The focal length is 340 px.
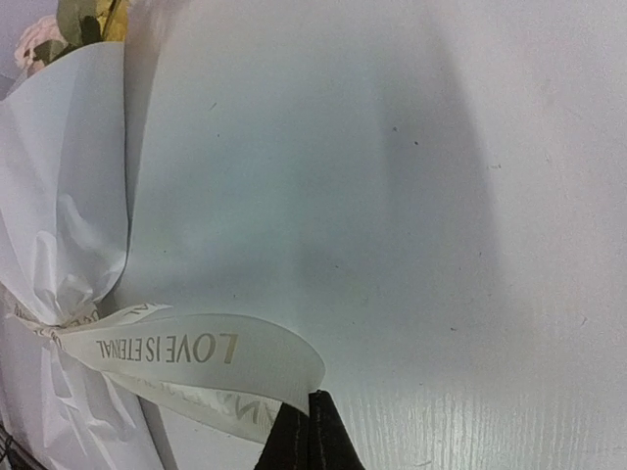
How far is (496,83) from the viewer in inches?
5.61

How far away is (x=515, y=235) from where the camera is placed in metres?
0.14

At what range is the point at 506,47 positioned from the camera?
0.461 ft

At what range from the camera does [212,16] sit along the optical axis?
0.23 meters

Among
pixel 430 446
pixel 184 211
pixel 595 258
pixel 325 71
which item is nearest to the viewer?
pixel 595 258

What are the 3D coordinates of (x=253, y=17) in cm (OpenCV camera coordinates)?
(-3.9, -15.9, 20.8)

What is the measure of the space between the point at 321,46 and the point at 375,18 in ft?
0.12

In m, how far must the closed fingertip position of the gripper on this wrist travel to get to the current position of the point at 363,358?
0.07

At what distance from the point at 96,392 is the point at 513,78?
0.33 metres

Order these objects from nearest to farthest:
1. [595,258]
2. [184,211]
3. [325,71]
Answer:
1. [595,258]
2. [325,71]
3. [184,211]

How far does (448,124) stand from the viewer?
15.2 centimetres

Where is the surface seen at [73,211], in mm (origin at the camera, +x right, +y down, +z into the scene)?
(-160, -16, 195)

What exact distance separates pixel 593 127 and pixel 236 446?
0.27m

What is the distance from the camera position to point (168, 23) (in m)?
0.25

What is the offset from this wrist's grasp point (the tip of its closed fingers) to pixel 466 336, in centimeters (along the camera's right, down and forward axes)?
(7.2, -0.4, 4.7)

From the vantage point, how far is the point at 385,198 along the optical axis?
0.531 feet

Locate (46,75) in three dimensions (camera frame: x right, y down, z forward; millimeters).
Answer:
(-190, -117, 176)

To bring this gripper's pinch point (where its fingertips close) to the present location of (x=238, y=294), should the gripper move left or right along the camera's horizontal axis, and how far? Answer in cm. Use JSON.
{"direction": "left", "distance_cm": 4.1}

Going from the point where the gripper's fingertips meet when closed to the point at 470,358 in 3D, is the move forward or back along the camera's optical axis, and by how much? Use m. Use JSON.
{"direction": "forward", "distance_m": 0.045}

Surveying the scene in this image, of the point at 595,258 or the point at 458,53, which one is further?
the point at 458,53

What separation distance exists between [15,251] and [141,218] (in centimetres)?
10.8

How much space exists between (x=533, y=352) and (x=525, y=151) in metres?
0.10

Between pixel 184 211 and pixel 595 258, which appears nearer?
pixel 595 258

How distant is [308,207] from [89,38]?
20.9 cm

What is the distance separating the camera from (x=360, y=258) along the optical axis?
0.16 metres

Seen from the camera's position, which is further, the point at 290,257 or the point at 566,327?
the point at 290,257

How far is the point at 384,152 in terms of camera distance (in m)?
0.16
